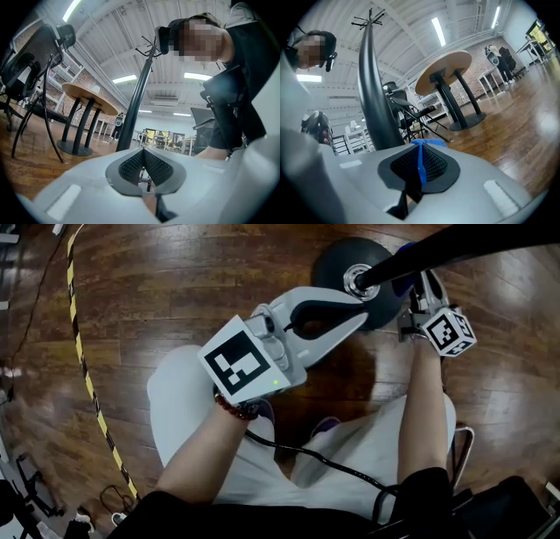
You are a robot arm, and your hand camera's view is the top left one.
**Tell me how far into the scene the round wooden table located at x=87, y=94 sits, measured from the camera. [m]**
about 0.568 metres

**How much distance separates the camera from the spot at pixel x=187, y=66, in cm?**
about 179.8 centimetres

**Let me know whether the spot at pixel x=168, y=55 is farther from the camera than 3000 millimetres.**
no

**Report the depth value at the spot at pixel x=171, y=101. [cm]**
about 339.9 centimetres

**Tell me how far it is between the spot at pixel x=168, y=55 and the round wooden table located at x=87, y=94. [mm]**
about 2494 millimetres

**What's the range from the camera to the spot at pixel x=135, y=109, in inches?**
about 11.4 inches

